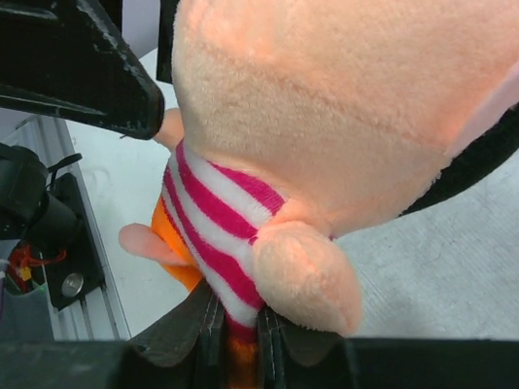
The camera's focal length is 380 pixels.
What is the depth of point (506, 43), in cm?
7.7
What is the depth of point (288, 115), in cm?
9.0
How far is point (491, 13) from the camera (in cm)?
7.5
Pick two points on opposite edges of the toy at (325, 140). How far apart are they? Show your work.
True size ≈ 7.8 cm
Opposite edges: (175, 29), (410, 204)
Apparent size = √((410 − 175)² + (204 − 29)²) = 293 px
